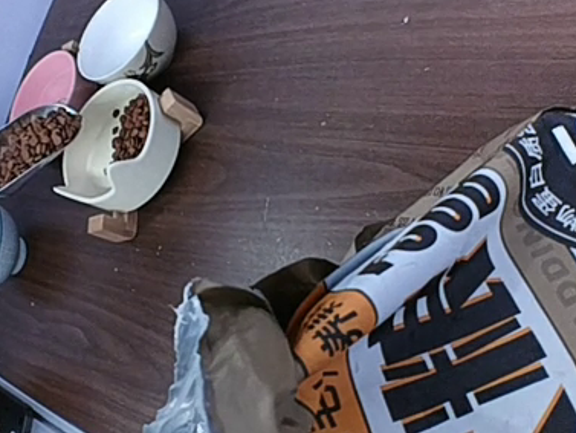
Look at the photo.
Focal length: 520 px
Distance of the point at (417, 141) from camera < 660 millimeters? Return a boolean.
true
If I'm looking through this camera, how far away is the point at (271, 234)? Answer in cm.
41.3 centimeters
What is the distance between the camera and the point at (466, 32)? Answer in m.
0.373 meters
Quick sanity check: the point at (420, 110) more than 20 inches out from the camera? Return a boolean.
false
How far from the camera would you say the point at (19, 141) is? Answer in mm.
420 millimeters
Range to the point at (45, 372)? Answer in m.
0.501 meters
